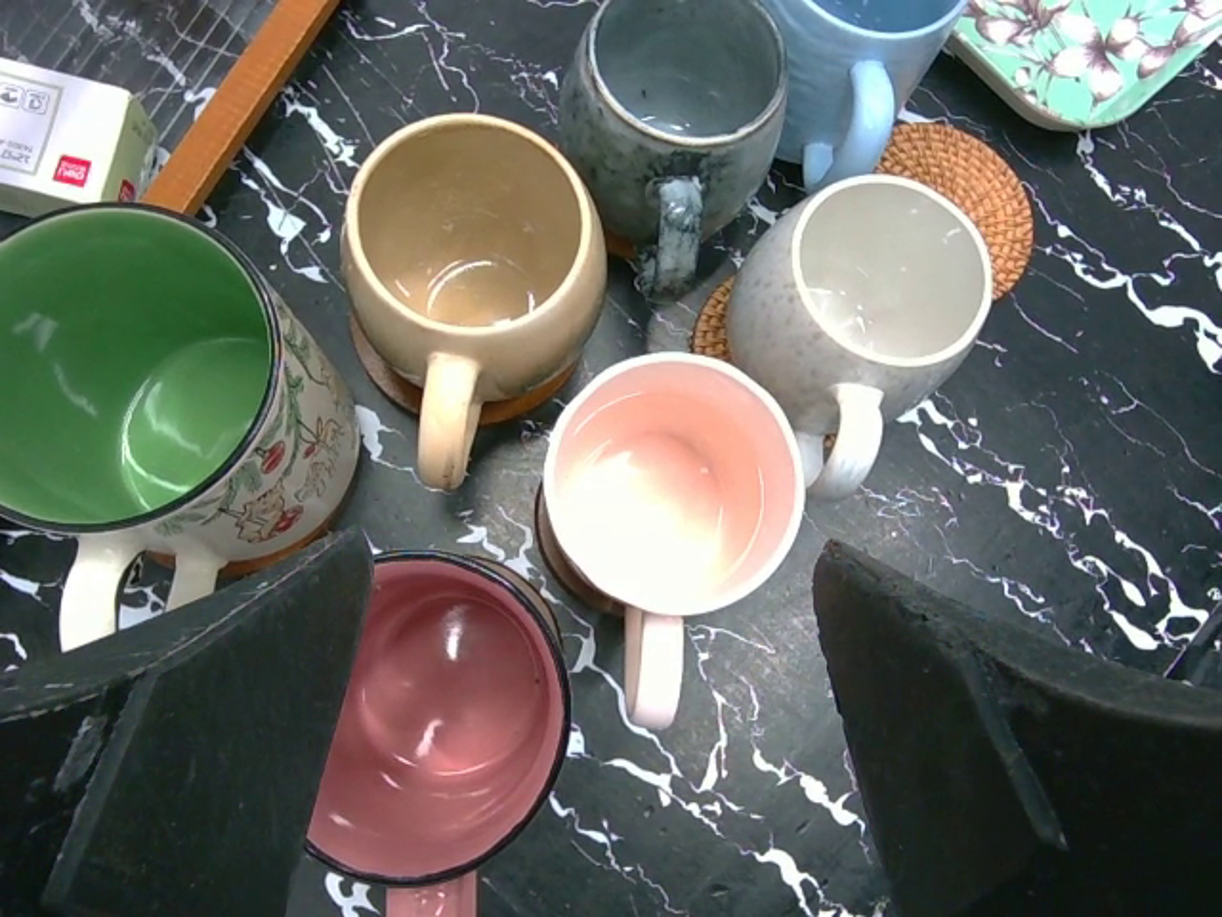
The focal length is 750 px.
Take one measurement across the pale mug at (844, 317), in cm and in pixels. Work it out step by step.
Actual span: about 8.7 cm
Opposite edges: (757, 245), (932, 390)
Apparent span = sqrt((932 - 757)^2 + (390 - 245)^2) = 227 px
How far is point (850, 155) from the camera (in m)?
0.31
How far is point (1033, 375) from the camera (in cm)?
37.5
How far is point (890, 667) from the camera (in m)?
0.11
